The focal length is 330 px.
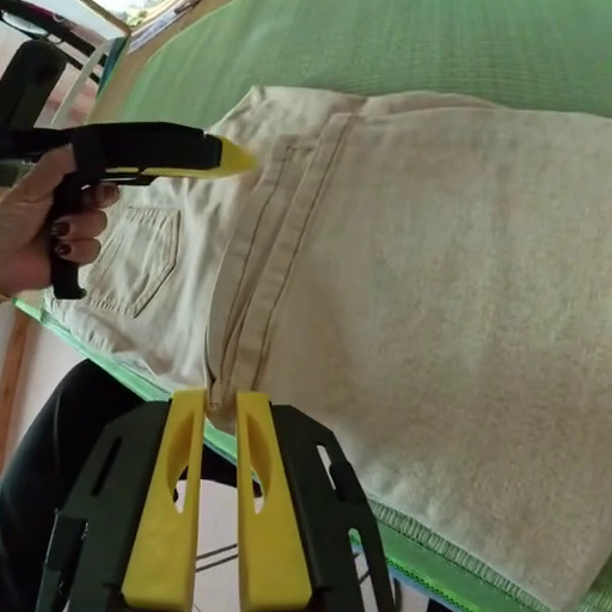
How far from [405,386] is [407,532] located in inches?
3.52

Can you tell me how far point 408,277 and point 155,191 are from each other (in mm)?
388

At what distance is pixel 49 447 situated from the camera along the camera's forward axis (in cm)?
33.0

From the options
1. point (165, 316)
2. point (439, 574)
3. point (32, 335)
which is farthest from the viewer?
point (32, 335)

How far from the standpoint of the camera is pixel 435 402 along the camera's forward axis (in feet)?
0.65

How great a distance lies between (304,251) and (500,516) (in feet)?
0.74

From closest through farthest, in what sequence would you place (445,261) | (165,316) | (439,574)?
(439,574) < (445,261) < (165,316)

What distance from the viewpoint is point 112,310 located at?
39.2cm

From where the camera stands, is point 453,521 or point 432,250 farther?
point 432,250

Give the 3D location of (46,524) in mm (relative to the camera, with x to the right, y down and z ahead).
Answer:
(-316, 257, 263)

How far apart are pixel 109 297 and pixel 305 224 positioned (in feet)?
0.97

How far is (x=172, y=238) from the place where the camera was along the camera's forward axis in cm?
39.0

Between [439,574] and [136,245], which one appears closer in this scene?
[439,574]

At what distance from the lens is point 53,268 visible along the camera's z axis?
227 mm

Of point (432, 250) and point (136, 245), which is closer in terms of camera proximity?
point (432, 250)

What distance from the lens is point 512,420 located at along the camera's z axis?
0.17 metres

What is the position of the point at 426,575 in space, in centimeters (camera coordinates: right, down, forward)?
(8.5, 15.1, 15.6)

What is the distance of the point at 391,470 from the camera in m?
0.19

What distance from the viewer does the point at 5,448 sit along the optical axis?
2.69 metres

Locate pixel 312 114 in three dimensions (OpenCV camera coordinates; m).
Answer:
(0.017, -0.204, 0.342)

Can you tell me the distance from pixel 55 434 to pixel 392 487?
43.3 cm

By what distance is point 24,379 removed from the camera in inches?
116.59

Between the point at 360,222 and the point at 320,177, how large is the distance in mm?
62
